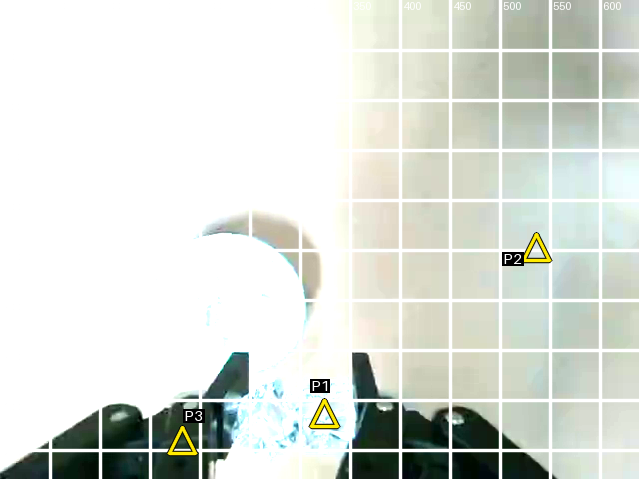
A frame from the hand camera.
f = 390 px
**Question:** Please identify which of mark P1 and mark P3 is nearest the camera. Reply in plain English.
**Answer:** Between mark P1 and mark P3, the one more in the foreground is mark P3.

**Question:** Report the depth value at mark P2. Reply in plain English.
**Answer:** Mark P2 sits 0.395 meters from the camera.

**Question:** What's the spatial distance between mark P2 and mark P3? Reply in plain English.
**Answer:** Mark P2 and mark P3 are 0.401 meters apart.

